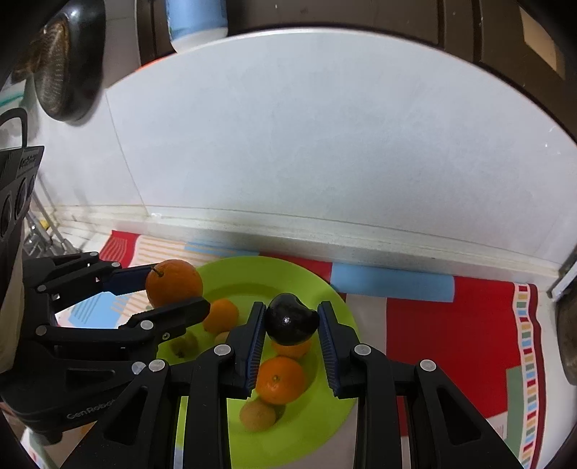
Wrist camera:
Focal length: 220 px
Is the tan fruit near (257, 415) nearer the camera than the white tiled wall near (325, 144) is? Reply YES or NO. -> YES.
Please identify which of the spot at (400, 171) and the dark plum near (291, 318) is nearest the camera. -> The dark plum near (291, 318).
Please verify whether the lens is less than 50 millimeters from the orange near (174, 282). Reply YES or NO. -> NO.
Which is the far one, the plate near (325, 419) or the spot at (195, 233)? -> The spot at (195, 233).
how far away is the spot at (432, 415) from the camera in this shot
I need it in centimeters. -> Approx. 4.1 centimeters.
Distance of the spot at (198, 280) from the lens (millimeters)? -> Approx. 137 millimeters.
